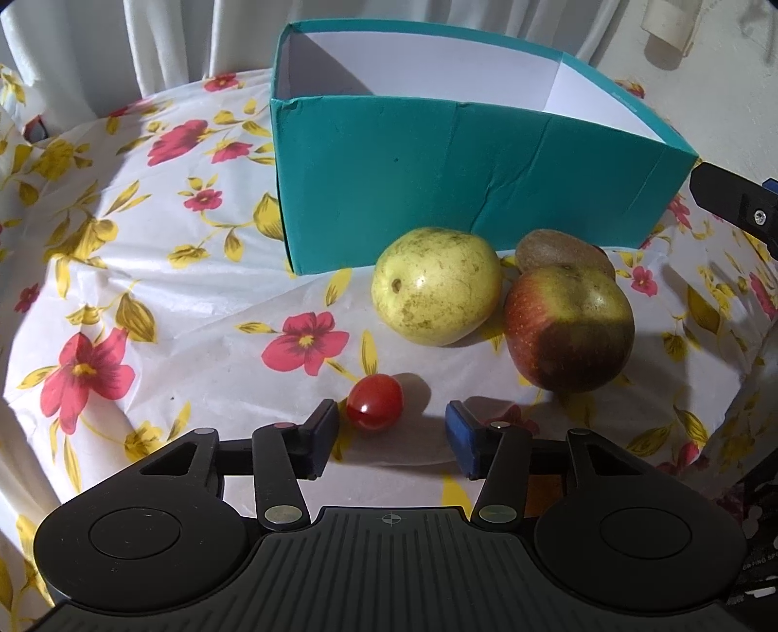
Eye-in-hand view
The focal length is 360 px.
Prompt: Which way would you flick the small red cherry tomato located at [375, 401], left or right from the camera's view, to widen its gap to the brown kiwi?
Response: Left.

Prompt: Assuming the lens faces south, is the yellow-green guava east or west of the red-green apple?
Response: East.

Prompt: If each object's y is its pixel distance from the top edge of the image, which is nearer zero, the small red cherry tomato located at [375, 401] or the yellow-green guava?
Response: The yellow-green guava.

Prompt: A tool is carried from the yellow-green guava straight over to the brown kiwi. Does it head left or right in the picture?
Response: Right.

Prompt: With a dark bar growing down from the image's top, would the yellow-green guava stay uncovered longer than the small red cherry tomato located at [375, 401]?
Response: No.

